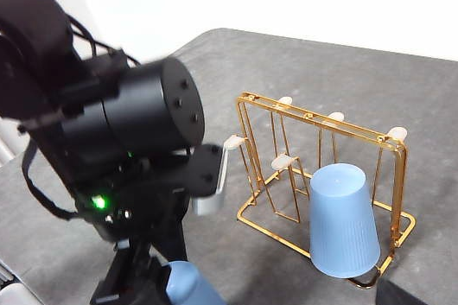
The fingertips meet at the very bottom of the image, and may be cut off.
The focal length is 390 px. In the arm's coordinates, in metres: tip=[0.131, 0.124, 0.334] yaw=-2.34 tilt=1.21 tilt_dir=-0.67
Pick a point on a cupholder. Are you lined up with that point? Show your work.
Cupholder: pixel (267, 105)
Where the gripper would land, going straight down: below the image
Error right in the image ≈ -0.030 m
Error up in the image ≈ 0.347 m
Image right, in the arm's axes = (cos(yaw), sin(yaw)) = (cos(-2.34), sin(-2.34)) = (-0.696, -0.718)
Image up, in the arm's axes = (-sin(yaw), cos(yaw)) = (0.718, -0.696)
Move = error right · image right + error up · image up = -0.030 · (-0.696, -0.718) + 0.347 · (0.718, -0.696) = (0.270, -0.220) m
Goal = tip + move = (0.131, 0.124) + (0.270, -0.220) = (0.401, -0.096) m
Distance to move = √(0.270² + (-0.220)²) = 0.348 m
Lined up (within 0.02 m)? 0.348 ≥ 0.02, so no
